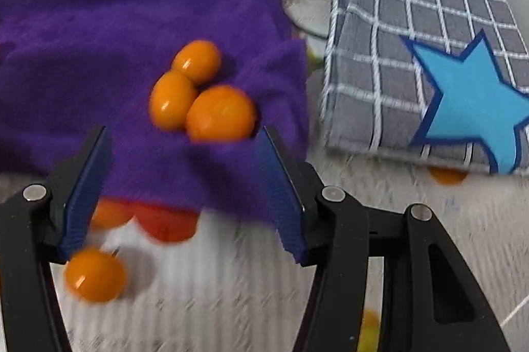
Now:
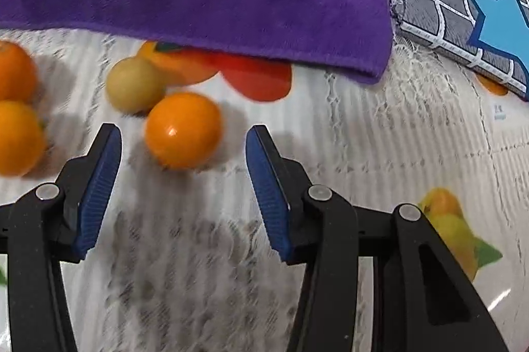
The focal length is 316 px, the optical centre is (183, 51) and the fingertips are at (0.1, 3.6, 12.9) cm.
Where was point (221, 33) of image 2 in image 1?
[133, 185]
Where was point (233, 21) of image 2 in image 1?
[142, 173]
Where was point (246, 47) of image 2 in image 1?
[155, 197]
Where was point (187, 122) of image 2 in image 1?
[90, 277]
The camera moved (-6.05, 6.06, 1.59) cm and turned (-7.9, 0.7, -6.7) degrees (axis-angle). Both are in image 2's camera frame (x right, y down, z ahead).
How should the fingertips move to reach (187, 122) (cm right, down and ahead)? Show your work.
In image 1: (90, 277)
Lens distortion: too large to triangulate
Depth by eye ≈ 11.6 cm
Right of the camera = (x − centre x) × depth / focal length = (187 − 183) × 11.6 / 316 = 0.1 cm
Down from the camera = (y − centre y) × depth / focal length = (122 − 51) × 11.6 / 316 = 2.6 cm
Offset = (right, down, depth) − fingertips = (0.1, 2.6, 11.6) − (0.1, 3.6, 12.9) = (0.0, -1.0, -1.3) cm
Between the fingers? maybe
